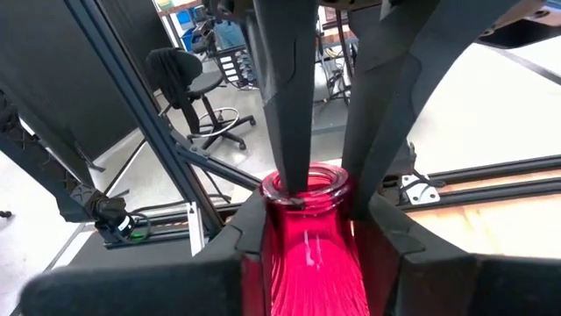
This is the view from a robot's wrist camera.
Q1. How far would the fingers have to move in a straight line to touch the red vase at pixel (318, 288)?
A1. 3.1 centimetres

